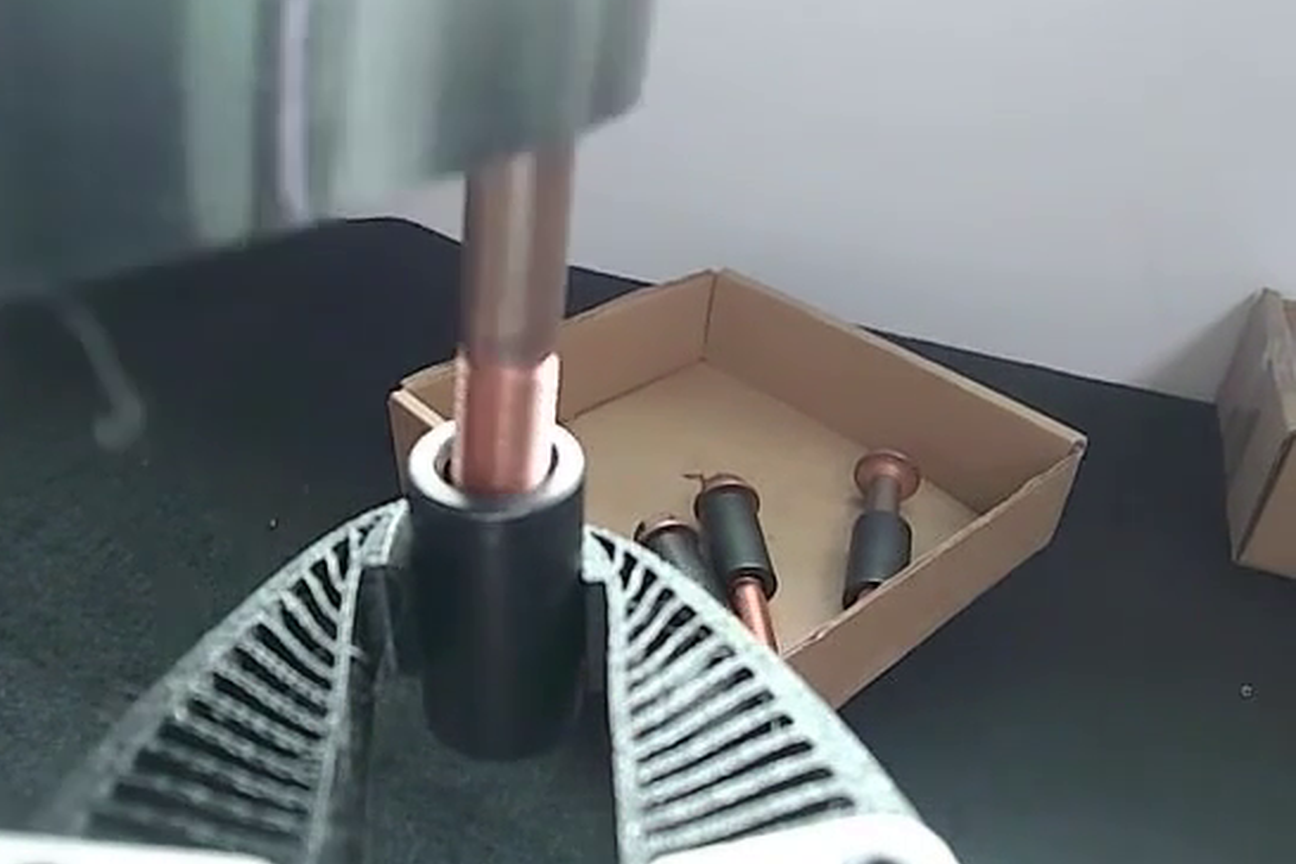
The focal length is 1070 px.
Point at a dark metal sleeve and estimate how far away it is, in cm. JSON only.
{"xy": [497, 568], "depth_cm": 11.5}
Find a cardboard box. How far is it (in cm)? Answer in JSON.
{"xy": [1256, 397], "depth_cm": 37.1}
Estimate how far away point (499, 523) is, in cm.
11.2
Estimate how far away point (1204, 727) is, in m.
0.287
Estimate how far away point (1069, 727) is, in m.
0.286
